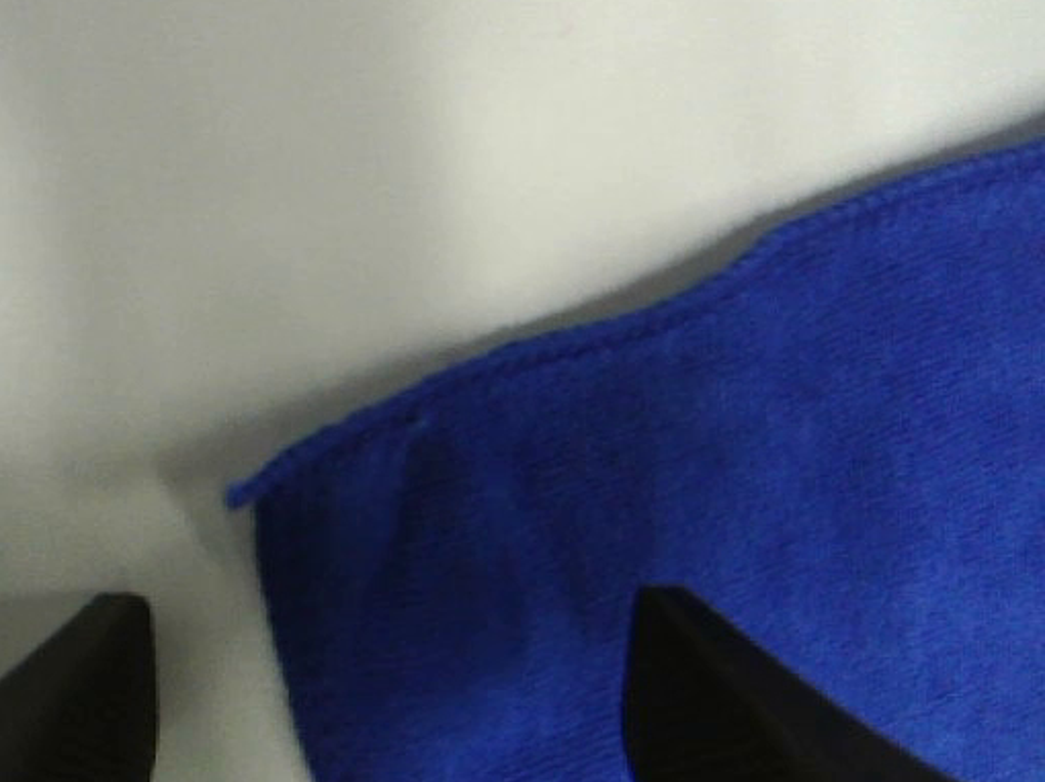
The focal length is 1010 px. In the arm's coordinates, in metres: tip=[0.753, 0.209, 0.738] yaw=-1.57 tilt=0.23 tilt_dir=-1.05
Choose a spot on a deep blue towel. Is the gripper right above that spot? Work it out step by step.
Deep blue towel: pixel (802, 443)
Going straight down, the gripper lands at: (374, 640)
Gap right in the picture ≈ 0.056 m
Gap up in the picture ≈ 0.023 m
Picture right, in the arm's axes = (cos(yaw), sin(yaw)) = (cos(-1.57), sin(-1.57)) = (0.001, -1.000)
Picture up, in the arm's axes = (-sin(yaw), cos(yaw)) = (1.000, 0.001)
Move = gap right * picture right + gap up * picture up = 0.056 * (0.001, -1.000) + 0.023 * (1.000, 0.001) = (0.023, -0.056) m
Goal = tip + move = (0.753, 0.209) + (0.023, -0.056) = (0.776, 0.153) m
Distance to move = sqrt(0.023^2 + (-0.056)^2) = 0.061 m
Lined up (within 0.02 m)? 0.061 >= 0.02, so no
